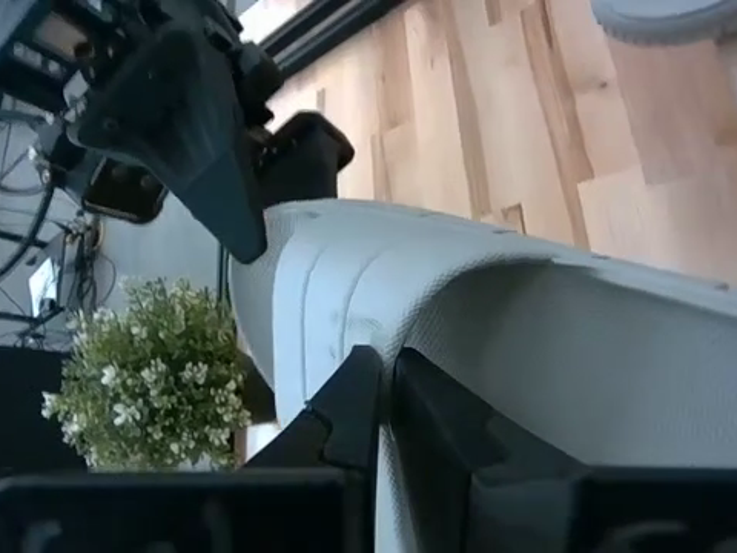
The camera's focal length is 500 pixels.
Q: Distance of pixel (85, 160) from the lens? Tell me briefly.
A: 22.1 cm from the camera.
Q: How far off is pixel (485, 37) from whoever took this picture? Tell me briefly.
A: 48.0 cm from the camera.
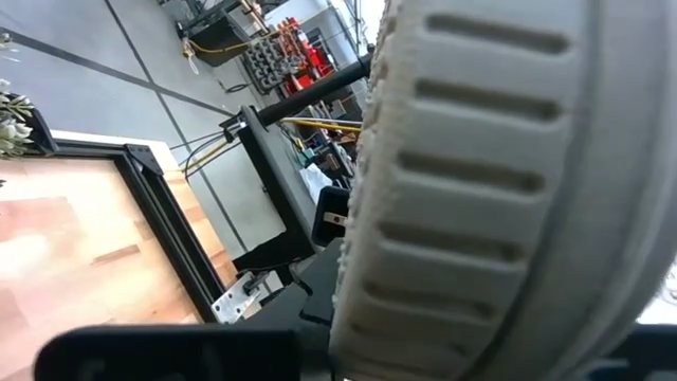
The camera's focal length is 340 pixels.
Q: Distance of pixel (315, 18) from the lens? Tell me briefly.
A: 445.3 cm from the camera.
Q: How far off is pixel (31, 234) from whoever took this picture? Tell me briefly.
A: 36.5 cm from the camera.
